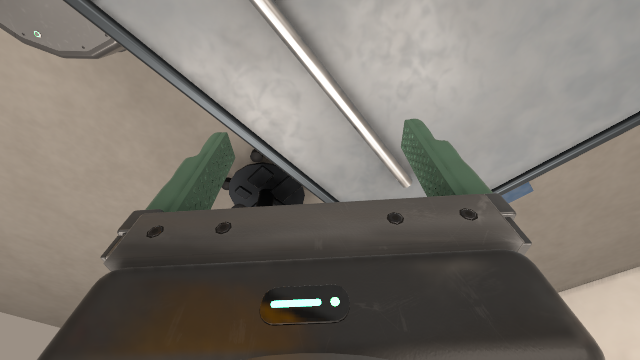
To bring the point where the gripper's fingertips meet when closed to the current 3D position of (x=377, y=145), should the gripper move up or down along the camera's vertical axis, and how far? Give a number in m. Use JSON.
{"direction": "up", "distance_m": 0.029}

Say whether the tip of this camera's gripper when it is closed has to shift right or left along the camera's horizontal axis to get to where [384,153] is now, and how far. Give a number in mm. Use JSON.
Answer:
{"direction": "right", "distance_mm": 108}

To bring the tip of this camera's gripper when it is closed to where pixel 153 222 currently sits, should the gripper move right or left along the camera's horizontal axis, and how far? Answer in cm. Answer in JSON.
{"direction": "left", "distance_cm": 4.9}

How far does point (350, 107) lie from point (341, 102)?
16mm

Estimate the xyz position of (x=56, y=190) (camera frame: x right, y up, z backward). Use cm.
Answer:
(-160.5, -6.4, -151.2)

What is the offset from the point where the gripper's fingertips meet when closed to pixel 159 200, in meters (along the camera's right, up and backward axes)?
(-0.066, -0.035, 0.056)

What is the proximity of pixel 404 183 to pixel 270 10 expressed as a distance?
1.086 feet

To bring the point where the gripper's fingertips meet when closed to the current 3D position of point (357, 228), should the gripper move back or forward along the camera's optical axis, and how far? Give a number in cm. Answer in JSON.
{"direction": "back", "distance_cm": 9.2}

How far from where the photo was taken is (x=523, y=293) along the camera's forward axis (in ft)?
0.17

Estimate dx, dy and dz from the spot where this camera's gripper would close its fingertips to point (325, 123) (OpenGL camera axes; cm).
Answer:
(1.1, 6.4, -23.5)

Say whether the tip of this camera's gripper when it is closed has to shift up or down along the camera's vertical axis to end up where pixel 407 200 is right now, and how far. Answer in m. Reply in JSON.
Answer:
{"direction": "down", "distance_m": 0.033}

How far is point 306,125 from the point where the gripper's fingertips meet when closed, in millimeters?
246

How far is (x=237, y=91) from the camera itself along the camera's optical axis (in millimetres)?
365

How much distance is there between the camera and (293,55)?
1.104 feet

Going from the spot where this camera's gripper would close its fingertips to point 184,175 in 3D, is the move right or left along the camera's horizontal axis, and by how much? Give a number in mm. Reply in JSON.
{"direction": "left", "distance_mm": 63}

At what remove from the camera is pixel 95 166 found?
4.616 feet

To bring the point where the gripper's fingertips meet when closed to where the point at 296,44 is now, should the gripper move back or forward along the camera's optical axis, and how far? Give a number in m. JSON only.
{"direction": "forward", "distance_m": 0.148}

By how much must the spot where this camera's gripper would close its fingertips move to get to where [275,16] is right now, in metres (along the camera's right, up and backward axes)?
(-0.050, 0.166, -0.130)

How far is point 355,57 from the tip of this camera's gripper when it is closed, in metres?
0.23
